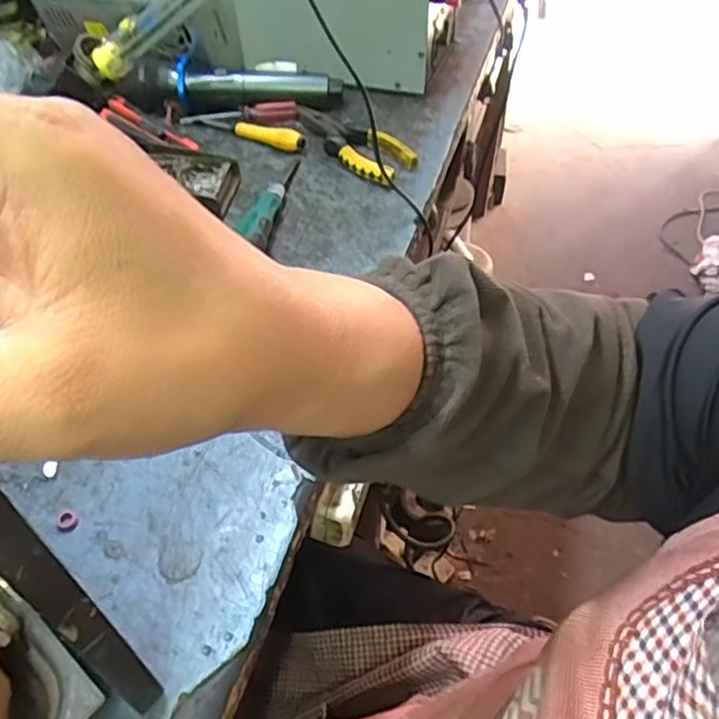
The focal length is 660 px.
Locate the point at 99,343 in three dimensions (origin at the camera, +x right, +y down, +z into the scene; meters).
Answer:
(-0.058, -0.004, 0.147)

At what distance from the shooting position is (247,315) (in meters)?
0.173

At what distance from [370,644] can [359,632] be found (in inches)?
0.63

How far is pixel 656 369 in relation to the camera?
1.004 ft

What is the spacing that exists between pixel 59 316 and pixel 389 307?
0.363ft

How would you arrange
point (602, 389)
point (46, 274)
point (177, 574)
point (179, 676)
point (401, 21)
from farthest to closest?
point (401, 21), point (177, 574), point (179, 676), point (602, 389), point (46, 274)

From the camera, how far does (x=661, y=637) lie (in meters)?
0.241

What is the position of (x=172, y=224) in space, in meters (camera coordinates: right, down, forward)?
(-0.046, -0.033, 0.165)

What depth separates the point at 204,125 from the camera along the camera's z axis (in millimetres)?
712

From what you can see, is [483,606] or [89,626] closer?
[89,626]

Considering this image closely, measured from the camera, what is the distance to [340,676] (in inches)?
25.16

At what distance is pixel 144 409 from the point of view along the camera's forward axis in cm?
15.5

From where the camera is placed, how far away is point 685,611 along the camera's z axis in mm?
237

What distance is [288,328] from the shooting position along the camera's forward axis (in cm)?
18.5

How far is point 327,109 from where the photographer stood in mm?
721

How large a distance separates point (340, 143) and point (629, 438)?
0.450 m

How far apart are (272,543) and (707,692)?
0.857 ft

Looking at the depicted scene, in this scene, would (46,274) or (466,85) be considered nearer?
(46,274)

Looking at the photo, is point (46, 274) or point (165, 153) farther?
point (165, 153)

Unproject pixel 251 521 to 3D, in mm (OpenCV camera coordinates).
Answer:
(-65, 98, 401)

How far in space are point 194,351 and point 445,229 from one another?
4.414ft

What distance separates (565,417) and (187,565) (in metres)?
0.232

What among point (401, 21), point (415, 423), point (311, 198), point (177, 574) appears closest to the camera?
point (415, 423)
